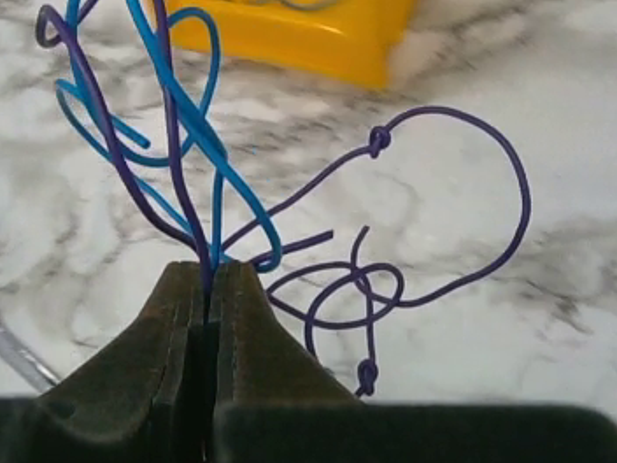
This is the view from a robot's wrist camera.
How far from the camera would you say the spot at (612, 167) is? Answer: It's 26.5 centimeters away.
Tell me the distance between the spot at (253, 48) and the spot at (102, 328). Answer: I'd say 16.3 centimeters.
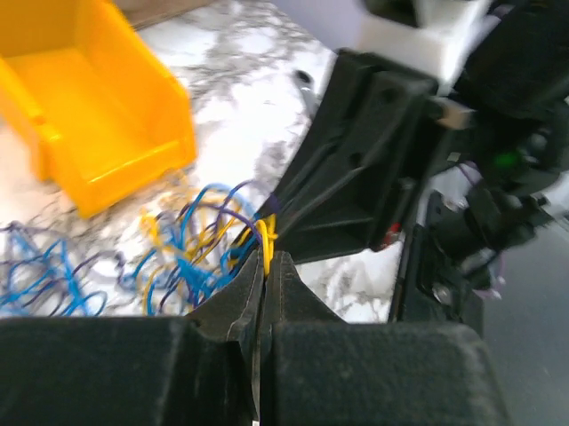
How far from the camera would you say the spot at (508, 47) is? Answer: It's 18.1 centimeters away.
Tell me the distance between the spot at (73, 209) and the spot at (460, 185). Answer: I'd say 59.4 centimeters.
